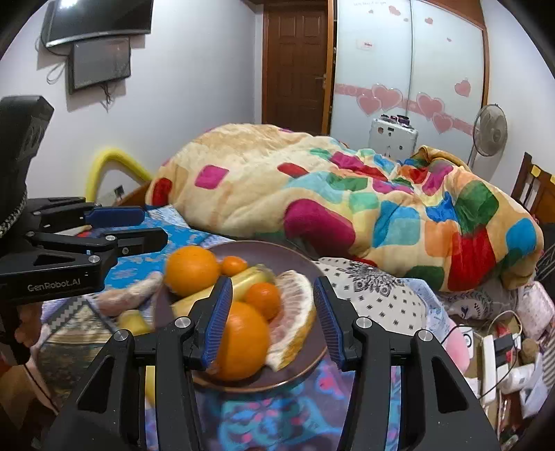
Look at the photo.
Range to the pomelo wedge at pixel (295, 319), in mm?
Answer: approx. 183 mm
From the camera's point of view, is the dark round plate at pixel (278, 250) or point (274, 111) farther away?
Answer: point (274, 111)
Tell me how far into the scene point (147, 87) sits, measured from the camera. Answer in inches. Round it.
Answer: approx. 40 in
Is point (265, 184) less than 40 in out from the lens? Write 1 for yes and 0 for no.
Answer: 1
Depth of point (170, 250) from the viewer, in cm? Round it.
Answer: approx. 30 cm
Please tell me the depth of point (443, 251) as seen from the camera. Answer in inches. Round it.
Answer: approx. 14 in
